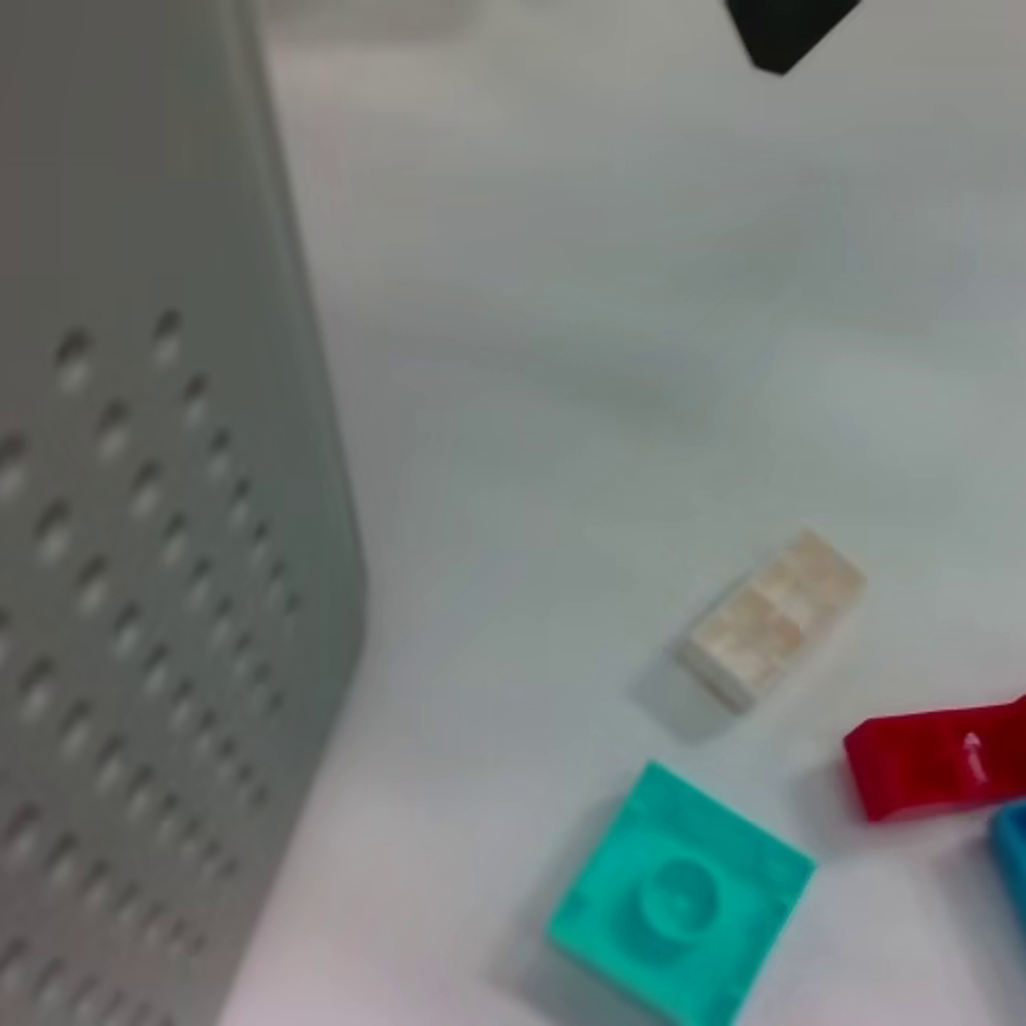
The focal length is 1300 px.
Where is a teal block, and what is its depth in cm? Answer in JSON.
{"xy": [685, 896], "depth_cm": 20.5}
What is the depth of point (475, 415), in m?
0.25
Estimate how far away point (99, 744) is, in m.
0.12
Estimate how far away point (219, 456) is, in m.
0.13
